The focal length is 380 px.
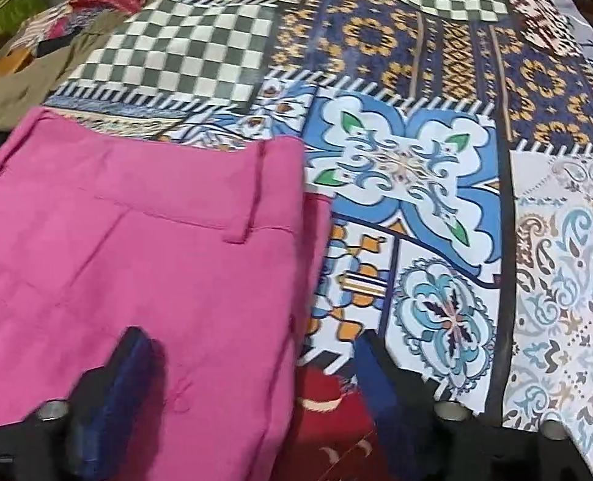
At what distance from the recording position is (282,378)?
0.112 m

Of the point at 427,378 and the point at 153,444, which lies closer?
the point at 153,444

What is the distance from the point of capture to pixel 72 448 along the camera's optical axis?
0.058 metres

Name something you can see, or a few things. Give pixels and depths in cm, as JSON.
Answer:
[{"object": "pink pants", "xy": [114, 279], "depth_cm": 12.8}]

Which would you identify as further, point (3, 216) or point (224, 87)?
point (224, 87)

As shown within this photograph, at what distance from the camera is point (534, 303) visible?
6.25 inches

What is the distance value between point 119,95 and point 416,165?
22.5cm

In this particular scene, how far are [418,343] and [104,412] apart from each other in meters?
0.111

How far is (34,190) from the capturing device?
155 millimetres

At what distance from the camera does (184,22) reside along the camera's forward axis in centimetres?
26.2

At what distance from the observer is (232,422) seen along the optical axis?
99 millimetres

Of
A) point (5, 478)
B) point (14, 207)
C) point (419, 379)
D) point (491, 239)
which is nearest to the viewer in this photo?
point (5, 478)

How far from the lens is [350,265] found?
0.156 meters

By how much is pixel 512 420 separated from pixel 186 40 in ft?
1.047

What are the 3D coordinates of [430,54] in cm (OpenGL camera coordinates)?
(11.3, 15.0, -26.7)

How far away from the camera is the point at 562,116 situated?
217 mm

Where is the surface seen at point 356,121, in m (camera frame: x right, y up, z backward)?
(0.043, 0.082, -0.251)

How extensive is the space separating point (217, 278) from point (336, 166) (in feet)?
0.355
